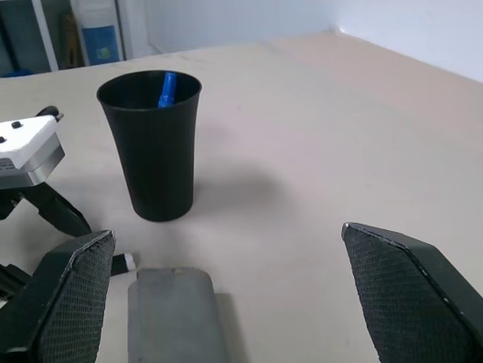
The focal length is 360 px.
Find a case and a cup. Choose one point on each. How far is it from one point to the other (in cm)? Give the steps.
Case: at (177, 348), depth ≈ 20.0 cm
Cup: at (151, 147), depth ≈ 27.8 cm
Difference in the image plane ≈ 12.9 cm
Depth difference = 27.8 - 20.0 = 7.8 cm
Straight-line distance = √(difference in the image plane² + depth difference²) = √(12.9² + 7.8²) = 15.1 cm
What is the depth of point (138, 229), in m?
0.33
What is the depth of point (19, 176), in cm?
21.0
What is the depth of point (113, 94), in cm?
29.1
